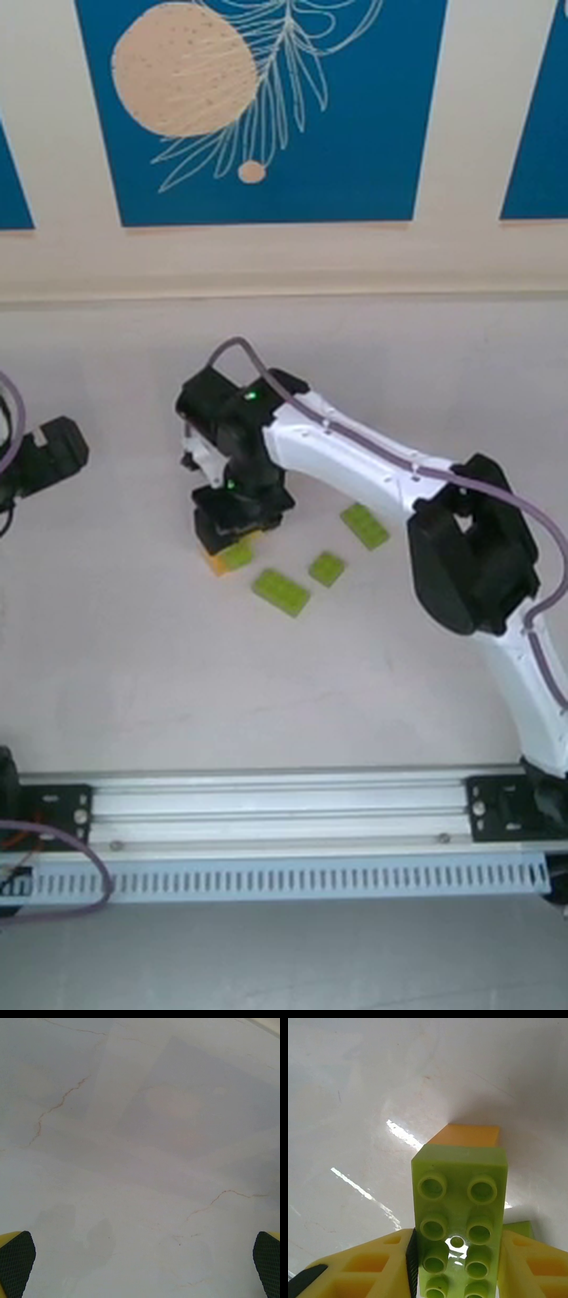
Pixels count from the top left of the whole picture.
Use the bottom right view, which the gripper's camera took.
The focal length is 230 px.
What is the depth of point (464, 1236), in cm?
8.1
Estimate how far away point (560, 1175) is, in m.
0.133
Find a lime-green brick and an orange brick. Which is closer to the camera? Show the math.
Lime-green brick: at (459, 1210), depth ~ 7.7 cm
Orange brick: at (469, 1135), depth ~ 11.7 cm
Depths: 7.7 < 11.7
Closer to the camera: lime-green brick
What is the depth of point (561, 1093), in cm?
11.6
